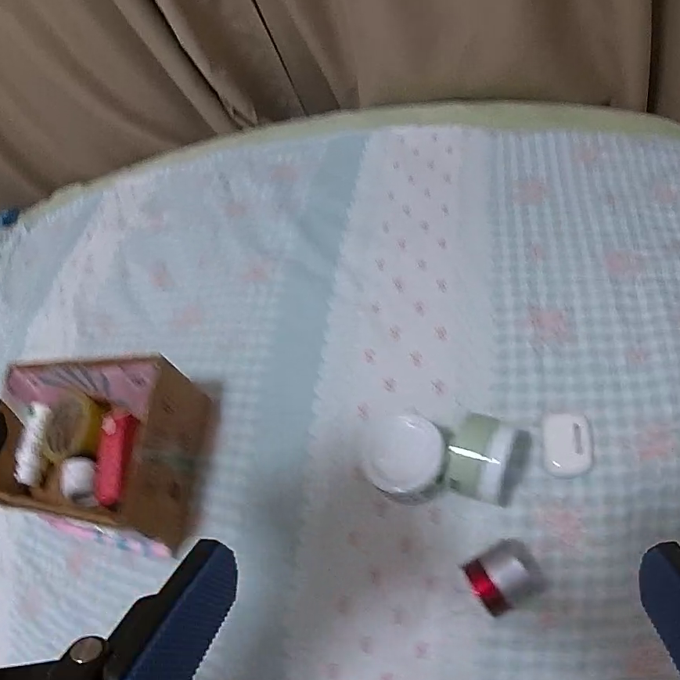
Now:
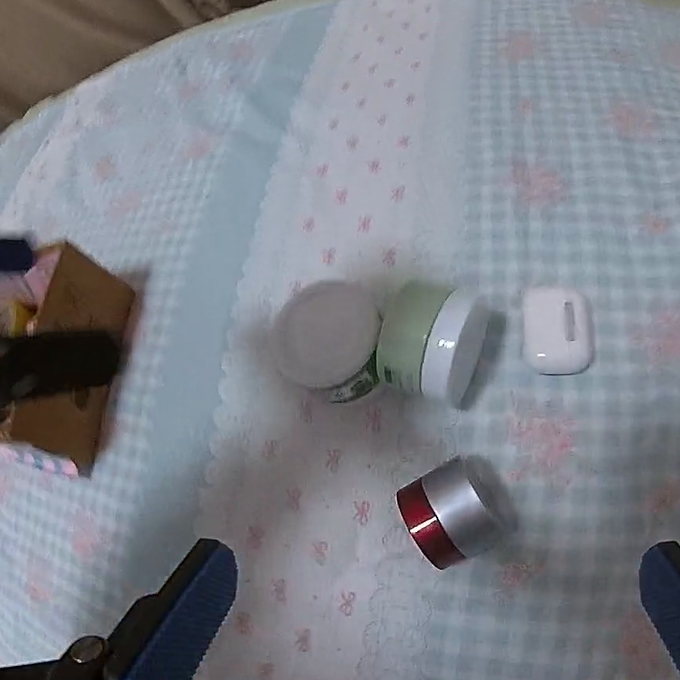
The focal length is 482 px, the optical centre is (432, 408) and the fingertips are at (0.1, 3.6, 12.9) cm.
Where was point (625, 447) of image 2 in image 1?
[619, 526]
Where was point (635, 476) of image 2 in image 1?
[627, 546]
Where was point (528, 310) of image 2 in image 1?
[547, 431]
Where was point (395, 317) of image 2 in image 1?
[453, 440]
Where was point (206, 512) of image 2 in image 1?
[297, 587]
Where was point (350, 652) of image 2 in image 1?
out of view
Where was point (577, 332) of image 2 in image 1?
[583, 447]
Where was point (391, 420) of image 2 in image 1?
[447, 515]
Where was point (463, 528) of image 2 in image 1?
[512, 588]
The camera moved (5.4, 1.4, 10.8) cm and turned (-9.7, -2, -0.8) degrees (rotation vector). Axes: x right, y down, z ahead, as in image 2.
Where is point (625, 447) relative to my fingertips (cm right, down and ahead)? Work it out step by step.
Same point in image 1: (619, 526)
Lens distortion: too large to triangulate
Depth by eye ≈ 27.2 cm
Right of the camera ≈ 11.6 cm
Down from the camera ≈ 2.3 cm
From the fingertips = (right, down, depth) - fingertips = (11.6, 2.3, 27.2) - (0.1, 3.6, 12.9) = (11.5, -1.3, 14.3) cm
Is that point where the fingertips would close? no
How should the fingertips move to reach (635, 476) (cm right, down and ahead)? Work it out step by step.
Same point in image 1: (627, 546)
Lens distortion: too large to triangulate
Depth by eye ≈ 26.6 cm
Right of the camera ≈ 12.1 cm
Down from the camera ≈ 4.1 cm
From the fingertips = (right, down, depth) - fingertips = (12.1, 4.1, 26.6) - (0.1, 3.6, 12.9) = (12.0, 0.5, 13.7) cm
Is that point where the fingertips would close? no
